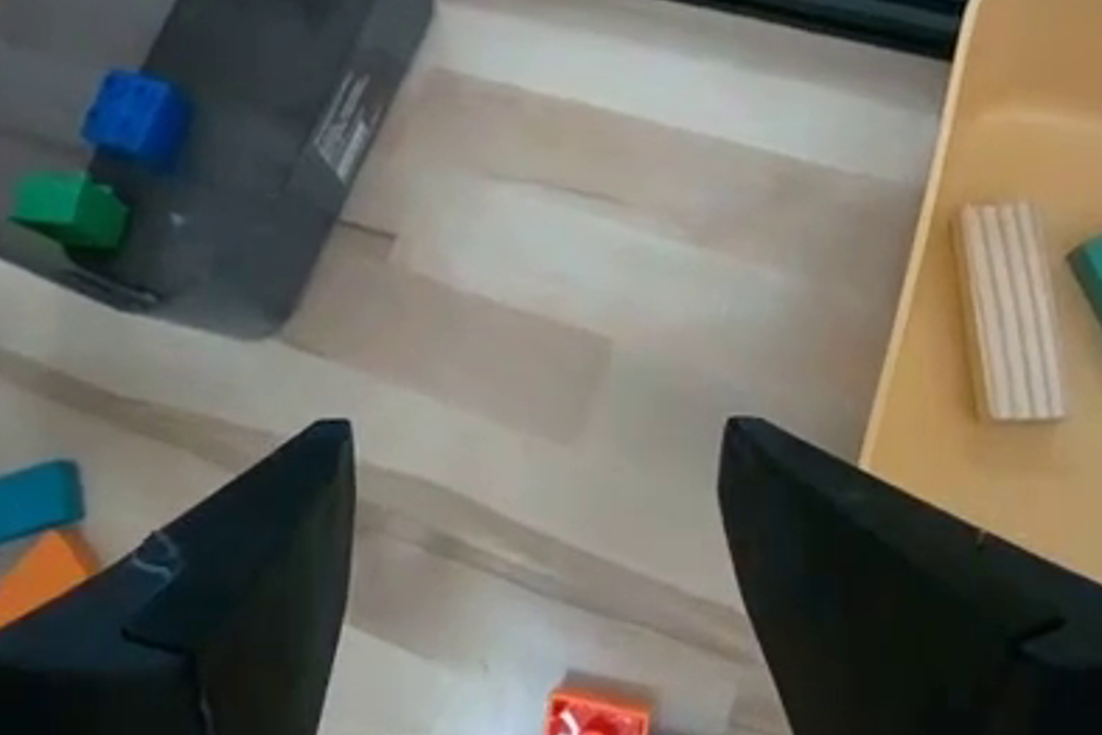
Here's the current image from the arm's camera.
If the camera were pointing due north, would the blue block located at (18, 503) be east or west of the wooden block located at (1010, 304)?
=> west
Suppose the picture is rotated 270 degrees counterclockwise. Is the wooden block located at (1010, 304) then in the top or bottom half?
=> bottom
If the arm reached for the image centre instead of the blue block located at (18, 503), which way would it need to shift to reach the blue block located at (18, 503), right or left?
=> left
